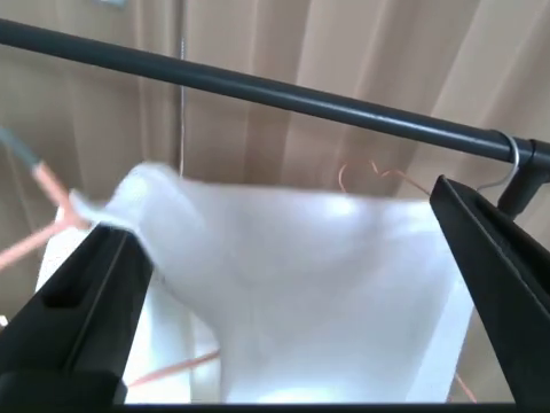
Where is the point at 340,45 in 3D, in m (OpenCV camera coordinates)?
(0.099, -0.243, 0.563)

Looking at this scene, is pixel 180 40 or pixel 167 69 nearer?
pixel 167 69

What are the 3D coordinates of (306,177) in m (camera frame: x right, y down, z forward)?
(0.059, -0.054, 0.704)

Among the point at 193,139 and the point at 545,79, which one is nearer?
the point at 545,79

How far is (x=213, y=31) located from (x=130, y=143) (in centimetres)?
27.7

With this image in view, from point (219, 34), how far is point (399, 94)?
299 millimetres

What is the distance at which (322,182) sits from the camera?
2.336 feet

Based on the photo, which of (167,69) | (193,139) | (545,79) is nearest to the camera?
(167,69)

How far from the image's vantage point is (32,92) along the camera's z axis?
69.6 cm

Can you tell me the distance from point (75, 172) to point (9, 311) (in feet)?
2.443

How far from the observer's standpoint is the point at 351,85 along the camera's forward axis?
60.6 centimetres

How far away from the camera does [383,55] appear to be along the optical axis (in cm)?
56.9

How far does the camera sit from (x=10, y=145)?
771mm

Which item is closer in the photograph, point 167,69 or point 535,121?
point 167,69

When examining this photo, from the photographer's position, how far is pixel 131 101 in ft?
2.199

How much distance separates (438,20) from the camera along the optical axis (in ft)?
1.684

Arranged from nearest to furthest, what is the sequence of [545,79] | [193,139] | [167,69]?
[167,69] < [545,79] < [193,139]

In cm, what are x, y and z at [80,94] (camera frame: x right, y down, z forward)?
(-35.6, -20.4, 67.7)

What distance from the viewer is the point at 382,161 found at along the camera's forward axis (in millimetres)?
646

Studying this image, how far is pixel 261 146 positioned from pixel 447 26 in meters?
0.340

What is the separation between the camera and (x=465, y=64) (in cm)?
53.5

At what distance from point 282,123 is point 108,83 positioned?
318mm

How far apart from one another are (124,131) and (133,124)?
27 millimetres
